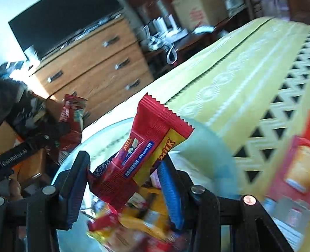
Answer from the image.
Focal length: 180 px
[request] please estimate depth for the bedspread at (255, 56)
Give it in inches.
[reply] I'd estimate 24.5 inches.
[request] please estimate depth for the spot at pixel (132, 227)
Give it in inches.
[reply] Maybe 9.6 inches.
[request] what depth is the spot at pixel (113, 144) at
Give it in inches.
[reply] I'd estimate 16.6 inches.
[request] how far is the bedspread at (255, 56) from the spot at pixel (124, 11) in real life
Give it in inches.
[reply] Roughly 45.8 inches in a straight line.
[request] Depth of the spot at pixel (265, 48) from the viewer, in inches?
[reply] That's 25.0 inches.
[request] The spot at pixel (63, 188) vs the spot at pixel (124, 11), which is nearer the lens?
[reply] The closer one is the spot at pixel (63, 188).
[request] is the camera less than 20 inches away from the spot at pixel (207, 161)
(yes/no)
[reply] Yes.
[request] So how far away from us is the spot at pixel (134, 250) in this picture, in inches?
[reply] The spot at pixel (134, 250) sits about 8.7 inches away.
